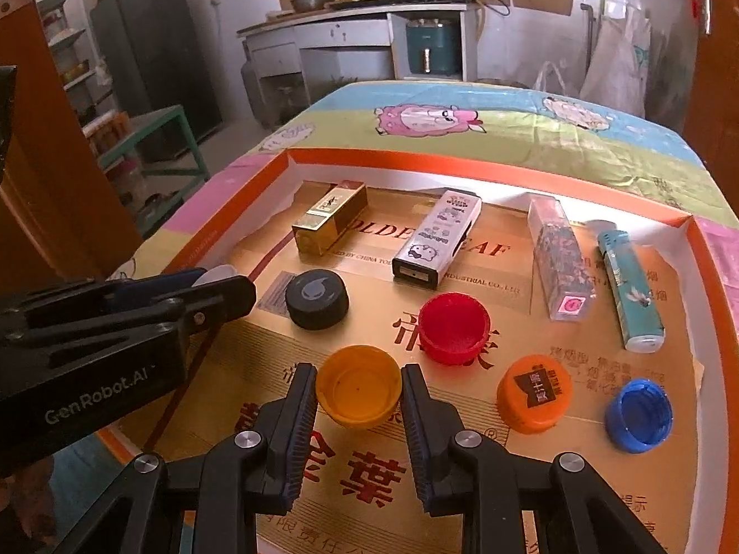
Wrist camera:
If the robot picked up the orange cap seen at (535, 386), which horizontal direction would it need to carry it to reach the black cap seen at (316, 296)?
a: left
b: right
a: left
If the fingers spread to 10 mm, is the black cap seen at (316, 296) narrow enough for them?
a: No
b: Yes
a: No
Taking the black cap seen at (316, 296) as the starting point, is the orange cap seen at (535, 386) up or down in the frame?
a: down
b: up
a: down
